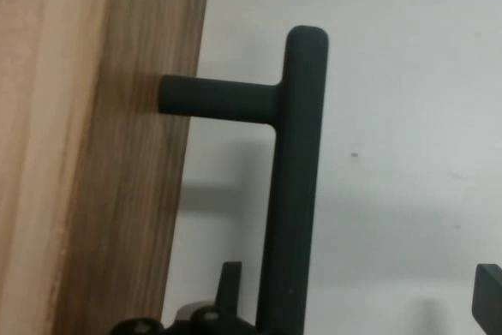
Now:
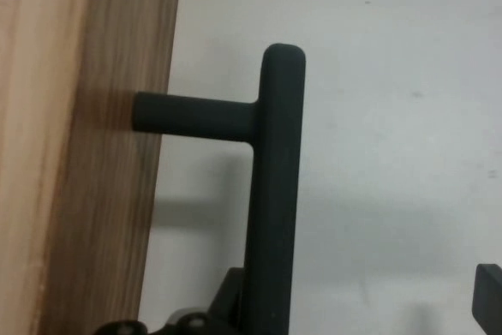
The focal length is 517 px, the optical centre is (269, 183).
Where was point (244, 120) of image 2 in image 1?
moved
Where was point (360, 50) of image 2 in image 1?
out of view
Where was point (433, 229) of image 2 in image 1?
out of view
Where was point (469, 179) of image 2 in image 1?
out of view
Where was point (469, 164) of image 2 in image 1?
out of view
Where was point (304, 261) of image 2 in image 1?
out of view
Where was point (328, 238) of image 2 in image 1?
out of view
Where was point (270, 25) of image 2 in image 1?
out of view
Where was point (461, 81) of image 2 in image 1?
out of view
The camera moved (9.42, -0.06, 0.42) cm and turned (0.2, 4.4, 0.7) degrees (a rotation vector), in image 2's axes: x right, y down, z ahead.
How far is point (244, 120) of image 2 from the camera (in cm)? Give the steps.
Same point in image 1: it moved, so can't triangulate
Depth by eye ≈ 15.3 cm
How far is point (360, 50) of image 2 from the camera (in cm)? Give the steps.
Same point in image 1: out of view, so can't triangulate
Depth by eye ≈ 25.8 cm
